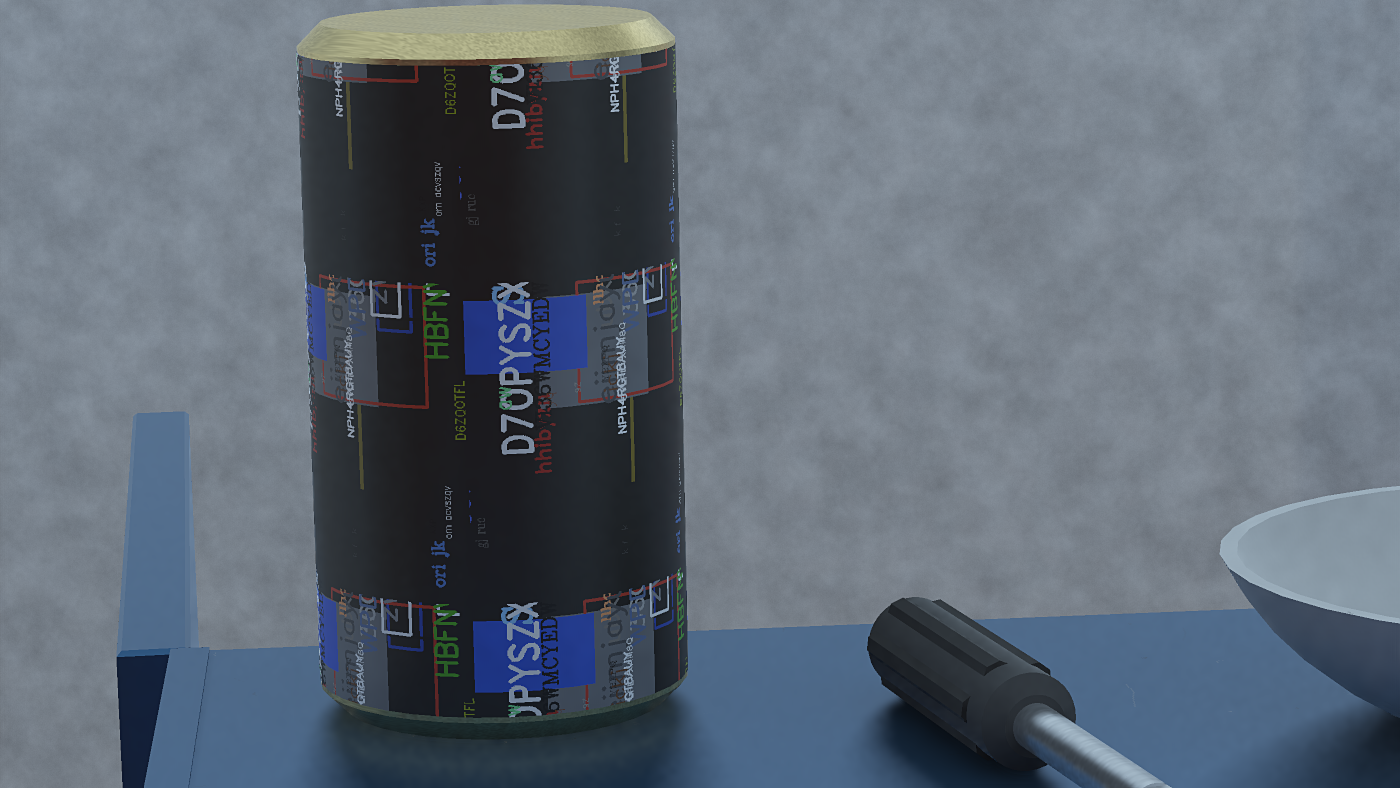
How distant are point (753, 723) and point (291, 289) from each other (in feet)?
12.229

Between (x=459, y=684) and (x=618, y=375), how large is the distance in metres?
0.060

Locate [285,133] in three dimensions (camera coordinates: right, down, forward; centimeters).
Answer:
(-46.5, -29.2, 433.6)

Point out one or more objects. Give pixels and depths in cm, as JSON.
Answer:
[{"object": "screwdriver", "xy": [990, 695], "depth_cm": 63.5}]

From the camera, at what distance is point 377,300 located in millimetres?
655

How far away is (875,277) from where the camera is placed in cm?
424.1

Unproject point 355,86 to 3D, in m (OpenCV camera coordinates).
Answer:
(-0.058, -0.052, 0.650)

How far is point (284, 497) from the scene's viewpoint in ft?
14.483

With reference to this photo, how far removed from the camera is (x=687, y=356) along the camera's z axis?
429.7 centimetres

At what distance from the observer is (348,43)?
0.653 m

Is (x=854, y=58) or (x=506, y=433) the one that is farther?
(x=854, y=58)

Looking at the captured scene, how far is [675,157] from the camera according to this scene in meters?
0.673

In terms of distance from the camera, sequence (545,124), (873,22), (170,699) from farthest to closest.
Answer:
(873,22) → (170,699) → (545,124)

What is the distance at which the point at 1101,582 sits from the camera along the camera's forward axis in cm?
425.7

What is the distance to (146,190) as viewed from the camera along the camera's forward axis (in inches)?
172.36

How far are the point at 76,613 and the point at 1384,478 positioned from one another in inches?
59.30

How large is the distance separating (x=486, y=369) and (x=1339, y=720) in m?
0.160

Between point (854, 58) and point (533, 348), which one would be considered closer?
point (533, 348)
